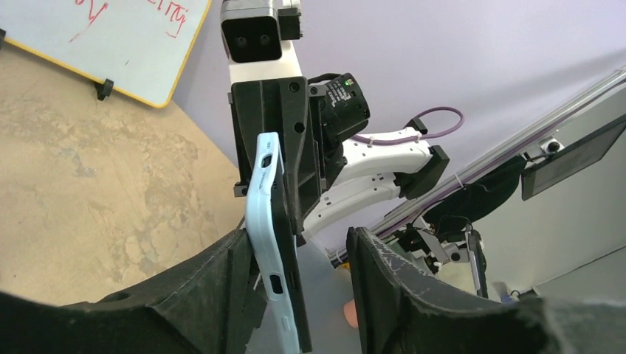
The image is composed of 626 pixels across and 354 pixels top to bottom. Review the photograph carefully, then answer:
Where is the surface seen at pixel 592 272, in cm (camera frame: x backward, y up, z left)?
(-272.9, -80.4, -238.8)

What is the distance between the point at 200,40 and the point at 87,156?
15.59 inches

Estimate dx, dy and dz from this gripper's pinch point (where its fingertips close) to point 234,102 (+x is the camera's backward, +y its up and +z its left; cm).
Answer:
(-9.0, 8.4, 5.5)

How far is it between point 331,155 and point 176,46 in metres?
0.48

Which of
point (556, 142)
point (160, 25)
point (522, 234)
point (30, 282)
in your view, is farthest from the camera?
point (522, 234)

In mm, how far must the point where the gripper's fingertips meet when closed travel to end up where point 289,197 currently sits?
49

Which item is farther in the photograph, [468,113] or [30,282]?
[468,113]

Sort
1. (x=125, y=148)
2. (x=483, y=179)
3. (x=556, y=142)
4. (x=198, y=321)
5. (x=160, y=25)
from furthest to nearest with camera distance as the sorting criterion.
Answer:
(x=483, y=179), (x=556, y=142), (x=160, y=25), (x=125, y=148), (x=198, y=321)

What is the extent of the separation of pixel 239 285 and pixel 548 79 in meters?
0.84

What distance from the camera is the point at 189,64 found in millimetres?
766

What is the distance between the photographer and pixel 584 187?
2.42 m

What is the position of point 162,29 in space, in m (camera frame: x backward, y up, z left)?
(-0.620, 0.298, 0.307)

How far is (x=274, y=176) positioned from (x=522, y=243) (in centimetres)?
313.6

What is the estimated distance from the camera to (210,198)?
0.67 m

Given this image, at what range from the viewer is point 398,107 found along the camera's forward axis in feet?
2.51

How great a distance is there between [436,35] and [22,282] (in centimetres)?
80.0

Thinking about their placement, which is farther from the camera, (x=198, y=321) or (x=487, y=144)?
(x=487, y=144)

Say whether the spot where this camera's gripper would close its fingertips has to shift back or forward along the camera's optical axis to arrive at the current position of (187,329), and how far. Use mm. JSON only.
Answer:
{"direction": "back", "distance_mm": 70}

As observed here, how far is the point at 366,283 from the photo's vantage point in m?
0.11

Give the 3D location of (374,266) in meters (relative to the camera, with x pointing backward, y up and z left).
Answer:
(-0.100, -0.027, -0.018)

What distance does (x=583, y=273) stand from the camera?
2766 mm

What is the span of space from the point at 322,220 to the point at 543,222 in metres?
2.76

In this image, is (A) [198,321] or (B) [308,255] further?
(B) [308,255]

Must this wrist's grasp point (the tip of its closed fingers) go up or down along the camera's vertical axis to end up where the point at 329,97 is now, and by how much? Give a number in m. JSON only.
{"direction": "up", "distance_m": 0.110}

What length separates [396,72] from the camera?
73.1cm

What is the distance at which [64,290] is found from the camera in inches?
14.09

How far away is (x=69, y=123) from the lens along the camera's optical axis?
494 mm
